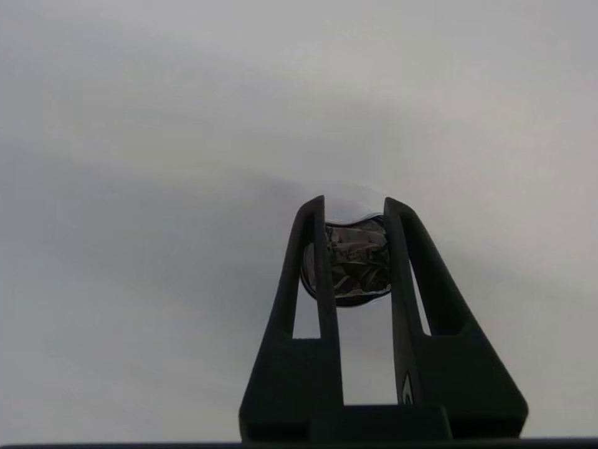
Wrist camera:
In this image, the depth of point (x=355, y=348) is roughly 16.6 cm.
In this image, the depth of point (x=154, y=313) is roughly 17.7 cm.
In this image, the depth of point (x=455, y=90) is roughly 14.4 cm.
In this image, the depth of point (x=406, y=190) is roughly 15.3 cm.
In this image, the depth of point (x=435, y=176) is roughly 15.0 cm.
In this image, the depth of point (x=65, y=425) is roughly 19.3 cm.
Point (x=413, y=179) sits 15.2 cm from the camera.
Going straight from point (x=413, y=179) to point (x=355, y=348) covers 7.4 cm.
